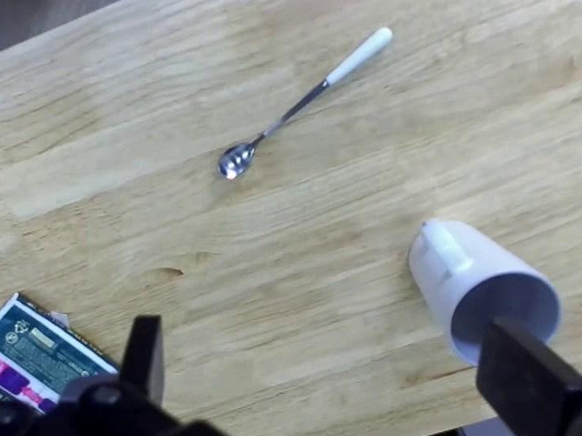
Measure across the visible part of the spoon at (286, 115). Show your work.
Real span ≈ 17.5 cm
Opposite edges: (221, 173), (385, 27)
Apparent span = sqrt((385 - 221)^2 + (173 - 27)^2) = 220 px
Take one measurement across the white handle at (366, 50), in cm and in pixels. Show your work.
Real span ≈ 6.3 cm
Opposite edges: (327, 83), (390, 30)
Apparent span = sqrt((390 - 327)^2 + (83 - 30)^2) = 82 px
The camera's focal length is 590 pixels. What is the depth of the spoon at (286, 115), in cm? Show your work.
Depth = focal length * real span / apparent span = 590 * 17.5 / 220 = 46.9 cm
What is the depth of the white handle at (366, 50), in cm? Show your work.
Depth = focal length * real span / apparent span = 590 * 6.3 / 82 = 45.3 cm
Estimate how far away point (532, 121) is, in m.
0.50
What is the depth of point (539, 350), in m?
0.14
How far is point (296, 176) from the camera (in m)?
0.53
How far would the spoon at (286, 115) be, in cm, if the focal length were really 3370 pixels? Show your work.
Depth = focal length * real span / apparent span = 3370 * 17.5 / 220 = 268.1 cm
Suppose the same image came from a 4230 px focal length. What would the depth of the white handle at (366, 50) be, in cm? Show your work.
Depth = focal length * real span / apparent span = 4230 * 6.3 / 82 = 325.0 cm
